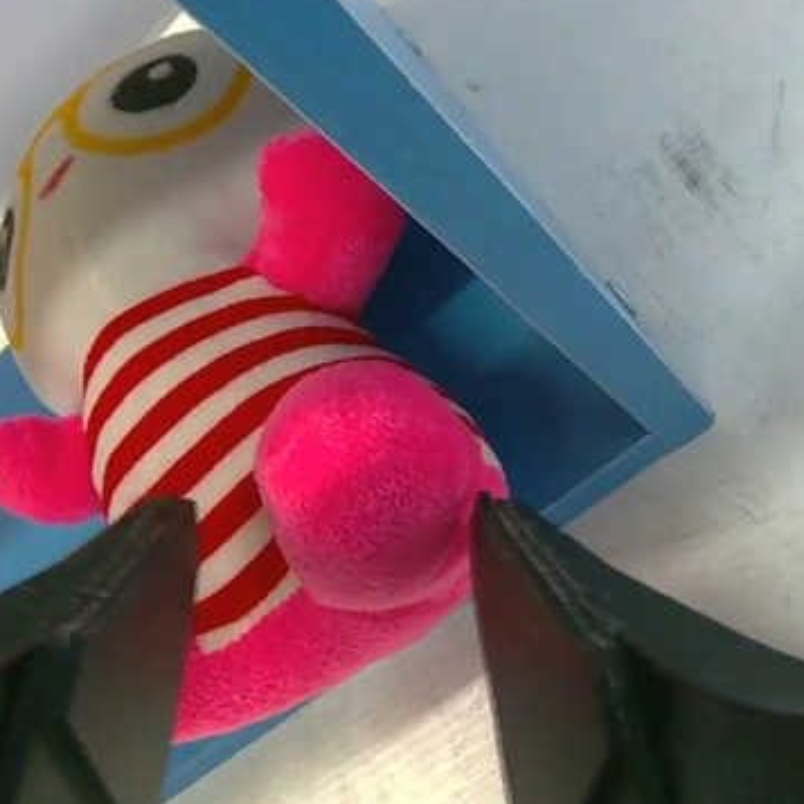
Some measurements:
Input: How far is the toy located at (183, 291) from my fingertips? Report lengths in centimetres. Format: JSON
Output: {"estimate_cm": 6.5}
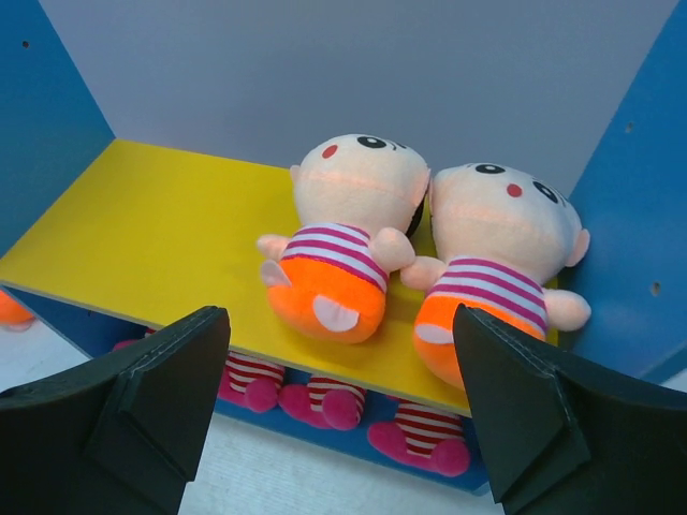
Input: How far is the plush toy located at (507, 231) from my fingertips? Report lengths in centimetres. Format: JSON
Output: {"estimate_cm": 17.3}
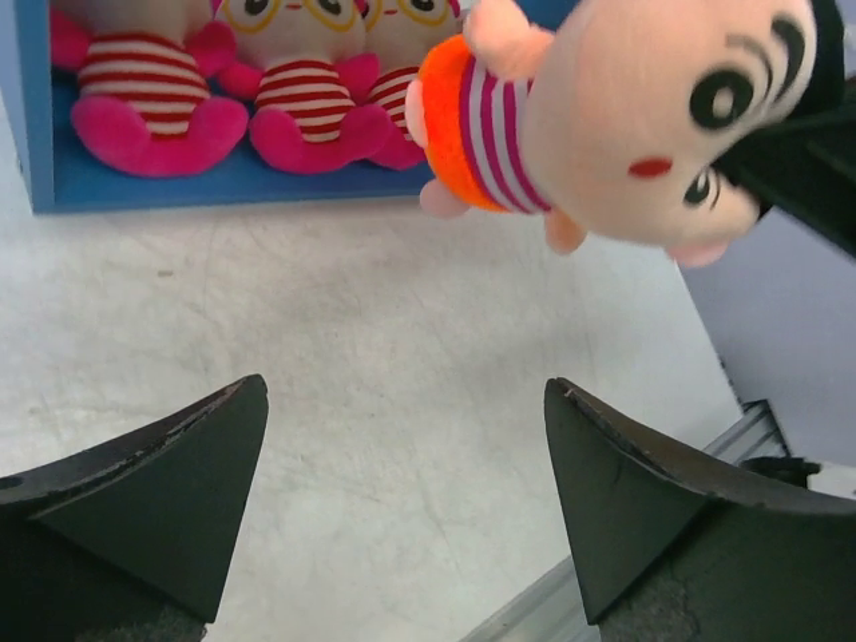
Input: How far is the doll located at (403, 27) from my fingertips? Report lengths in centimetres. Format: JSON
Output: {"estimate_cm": 44.3}
